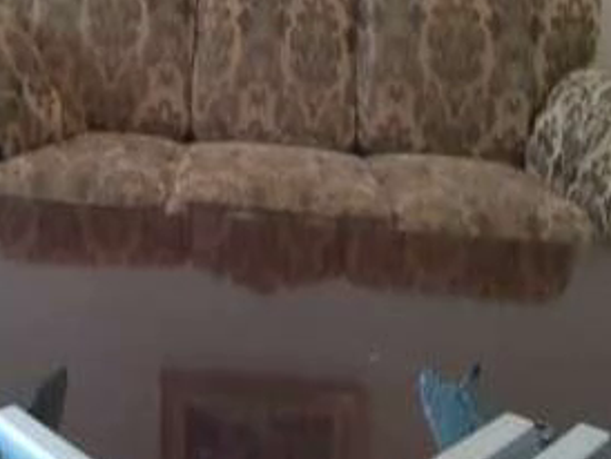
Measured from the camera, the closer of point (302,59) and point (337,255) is point (337,255).
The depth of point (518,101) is 2.4 m.
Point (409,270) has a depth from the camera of 1.3 m.
